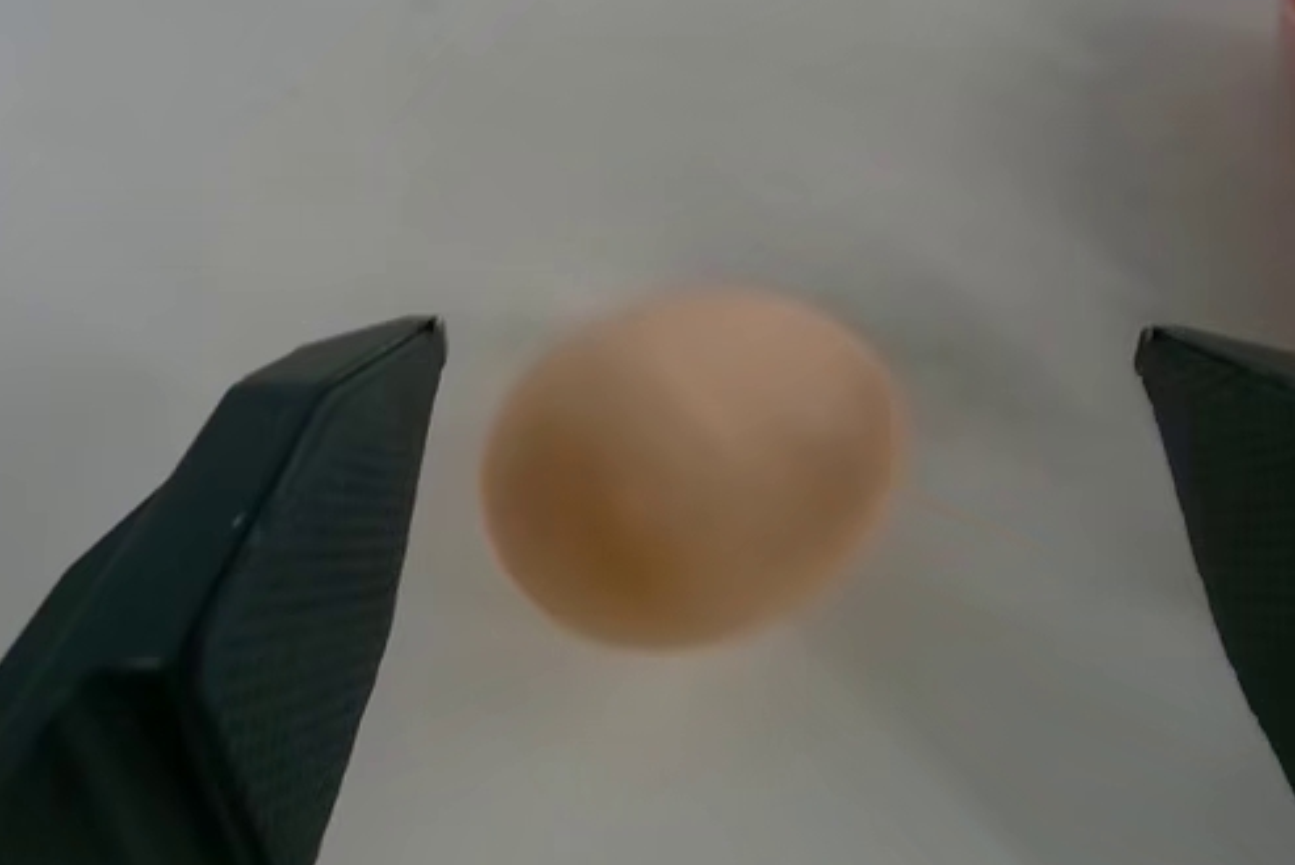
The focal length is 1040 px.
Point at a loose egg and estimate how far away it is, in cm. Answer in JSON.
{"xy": [689, 461], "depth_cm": 11.2}
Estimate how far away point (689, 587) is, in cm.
10.9
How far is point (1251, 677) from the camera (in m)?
0.08
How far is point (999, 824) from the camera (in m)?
0.10
